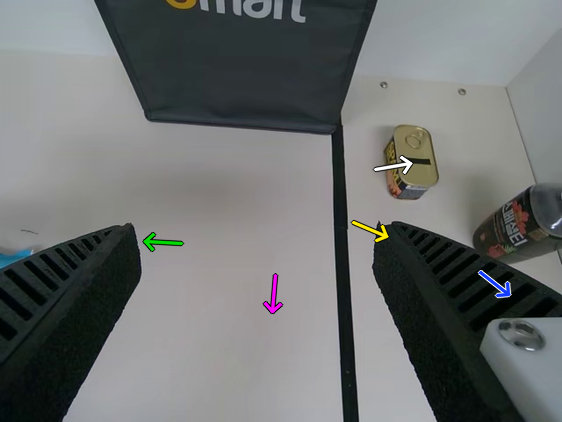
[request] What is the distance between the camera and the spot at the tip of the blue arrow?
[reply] 2.9 inches.
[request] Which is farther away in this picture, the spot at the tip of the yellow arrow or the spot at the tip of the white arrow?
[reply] The spot at the tip of the white arrow.
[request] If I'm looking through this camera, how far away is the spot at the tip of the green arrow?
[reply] 17.6 inches.
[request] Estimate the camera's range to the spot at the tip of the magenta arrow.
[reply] 16.6 inches.
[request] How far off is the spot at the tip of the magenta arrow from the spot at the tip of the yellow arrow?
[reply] 13.4 inches.
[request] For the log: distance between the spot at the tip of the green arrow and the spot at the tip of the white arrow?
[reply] 14.6 inches.
